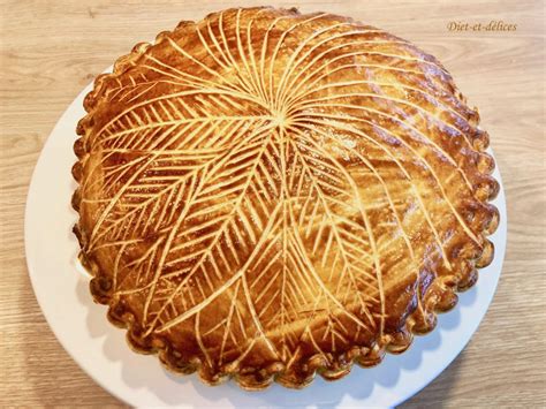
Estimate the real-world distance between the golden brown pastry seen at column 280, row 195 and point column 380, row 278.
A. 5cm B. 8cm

B

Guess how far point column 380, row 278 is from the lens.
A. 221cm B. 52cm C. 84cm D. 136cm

B

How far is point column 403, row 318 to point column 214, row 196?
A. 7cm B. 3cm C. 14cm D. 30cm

C

